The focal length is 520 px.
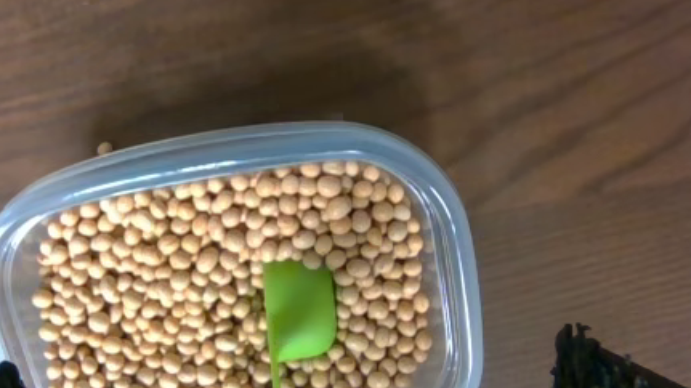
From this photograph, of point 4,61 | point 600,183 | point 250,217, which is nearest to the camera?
point 250,217

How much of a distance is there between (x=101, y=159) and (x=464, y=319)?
0.412 feet

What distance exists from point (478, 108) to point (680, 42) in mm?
83

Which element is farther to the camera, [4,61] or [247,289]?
[4,61]

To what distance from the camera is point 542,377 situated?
258mm

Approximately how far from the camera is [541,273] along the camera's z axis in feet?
0.810

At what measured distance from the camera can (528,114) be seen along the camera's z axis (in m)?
0.231

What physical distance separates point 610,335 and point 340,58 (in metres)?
0.178

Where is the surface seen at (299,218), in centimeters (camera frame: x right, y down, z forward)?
(-1.6, 0.8, 17.6)

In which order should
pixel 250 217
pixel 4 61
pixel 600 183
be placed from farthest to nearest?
pixel 600 183
pixel 4 61
pixel 250 217

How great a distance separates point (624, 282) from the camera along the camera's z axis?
25.2 centimetres

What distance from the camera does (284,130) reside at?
0.158 m

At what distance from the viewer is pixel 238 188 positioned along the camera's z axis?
0.169 metres

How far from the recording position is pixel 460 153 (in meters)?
0.231

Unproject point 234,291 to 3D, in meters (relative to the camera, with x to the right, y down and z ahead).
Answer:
(-0.040, 0.035, 0.181)

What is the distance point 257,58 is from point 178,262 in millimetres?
92

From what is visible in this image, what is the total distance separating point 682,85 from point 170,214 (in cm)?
21.3

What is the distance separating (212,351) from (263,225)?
0.176 ft

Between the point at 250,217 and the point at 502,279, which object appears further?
the point at 502,279

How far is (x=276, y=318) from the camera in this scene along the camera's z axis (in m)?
0.176

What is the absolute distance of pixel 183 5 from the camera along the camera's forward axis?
20.7 centimetres

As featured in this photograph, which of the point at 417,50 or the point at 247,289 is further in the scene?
the point at 417,50

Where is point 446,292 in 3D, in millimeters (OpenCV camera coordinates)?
(32, 32, 173)
